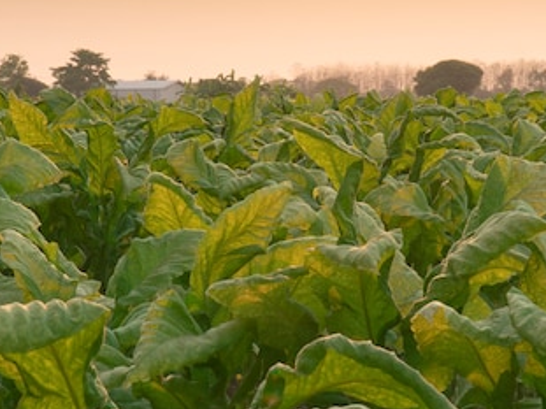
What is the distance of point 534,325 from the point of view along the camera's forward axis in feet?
5.52

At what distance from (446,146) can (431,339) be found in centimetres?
264

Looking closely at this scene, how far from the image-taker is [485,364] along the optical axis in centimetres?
195

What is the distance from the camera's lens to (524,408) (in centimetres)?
220

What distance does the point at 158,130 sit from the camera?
17.5ft

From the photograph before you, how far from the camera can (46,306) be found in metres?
1.25

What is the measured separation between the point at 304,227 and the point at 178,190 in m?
0.40

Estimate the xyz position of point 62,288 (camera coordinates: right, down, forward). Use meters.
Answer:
(-0.38, 0.15, 1.91)

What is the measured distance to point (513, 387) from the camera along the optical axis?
6.61ft

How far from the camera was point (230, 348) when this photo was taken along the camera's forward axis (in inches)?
82.4

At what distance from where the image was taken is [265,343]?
80.2 inches

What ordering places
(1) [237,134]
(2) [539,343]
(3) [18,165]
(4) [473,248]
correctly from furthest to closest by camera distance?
(1) [237,134]
(3) [18,165]
(4) [473,248]
(2) [539,343]

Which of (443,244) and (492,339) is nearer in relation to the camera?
(492,339)

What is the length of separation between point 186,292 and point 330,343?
2.99 ft

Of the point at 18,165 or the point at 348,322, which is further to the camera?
the point at 18,165

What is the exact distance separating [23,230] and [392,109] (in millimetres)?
3428

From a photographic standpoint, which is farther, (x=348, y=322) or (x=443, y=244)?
(x=443, y=244)

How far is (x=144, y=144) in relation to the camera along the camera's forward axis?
516 cm

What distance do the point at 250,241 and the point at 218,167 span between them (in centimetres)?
130

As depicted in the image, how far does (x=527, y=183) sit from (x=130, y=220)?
231cm

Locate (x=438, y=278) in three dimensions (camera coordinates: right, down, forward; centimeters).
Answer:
(32, 14, 201)

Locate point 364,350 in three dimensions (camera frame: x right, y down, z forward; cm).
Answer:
(12, 20, 139)

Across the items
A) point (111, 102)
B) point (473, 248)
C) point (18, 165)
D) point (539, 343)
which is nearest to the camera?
point (539, 343)
